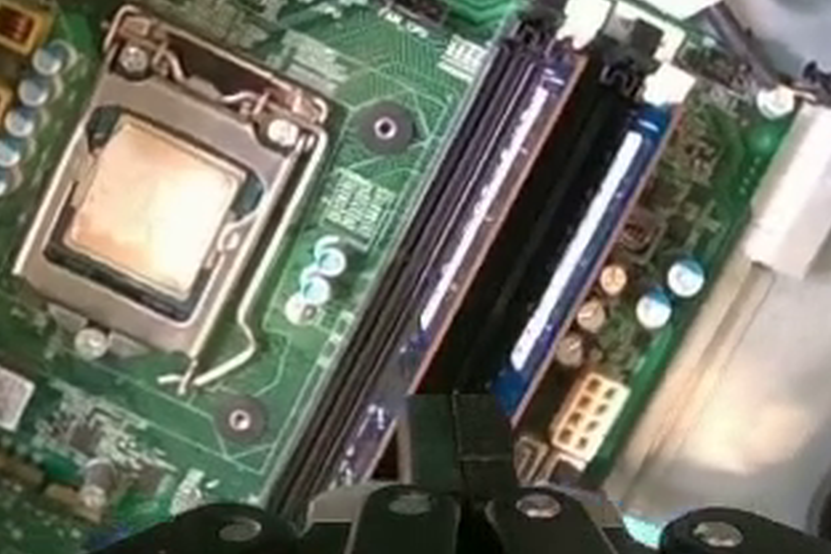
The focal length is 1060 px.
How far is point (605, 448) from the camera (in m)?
0.242
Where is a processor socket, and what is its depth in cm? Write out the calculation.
Pixel: (187, 171)
Edges: (119, 331), (232, 55)
Apparent span = √((232 - 119)² + (331 - 55)²) = 298 px
Actual span ≈ 6.6 cm
Distance = focal length × actual span / apparent span = 1060 × 6.6 / 298 = 23.5 cm
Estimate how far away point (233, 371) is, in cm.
23.9
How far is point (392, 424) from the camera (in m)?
0.217
